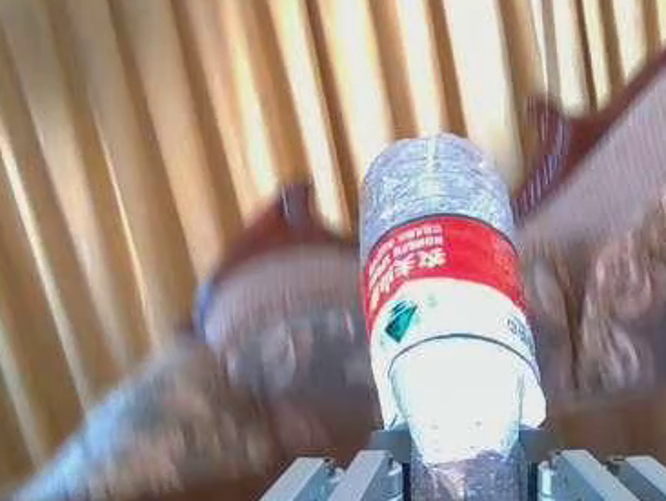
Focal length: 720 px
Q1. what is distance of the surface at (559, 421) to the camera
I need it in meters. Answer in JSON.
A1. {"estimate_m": 0.43}

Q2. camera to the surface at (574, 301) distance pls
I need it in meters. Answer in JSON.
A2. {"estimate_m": 1.40}

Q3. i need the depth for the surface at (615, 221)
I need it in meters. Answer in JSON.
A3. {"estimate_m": 1.49}

